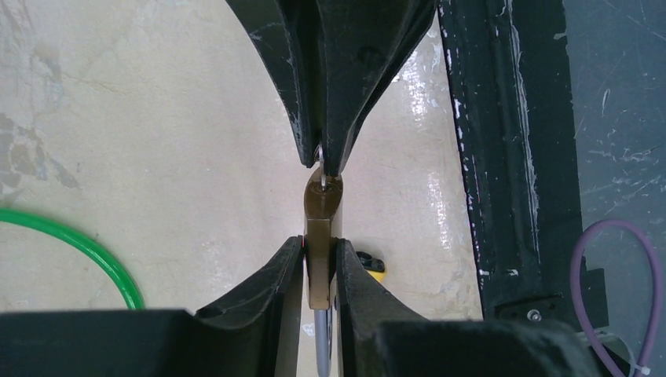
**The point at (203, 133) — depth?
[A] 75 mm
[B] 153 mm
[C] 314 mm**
C

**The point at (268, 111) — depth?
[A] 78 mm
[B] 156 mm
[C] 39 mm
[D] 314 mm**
D

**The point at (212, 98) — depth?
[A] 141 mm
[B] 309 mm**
B

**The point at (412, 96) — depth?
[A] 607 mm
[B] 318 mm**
B

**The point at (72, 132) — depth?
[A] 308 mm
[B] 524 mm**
A

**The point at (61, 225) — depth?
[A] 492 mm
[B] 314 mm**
B

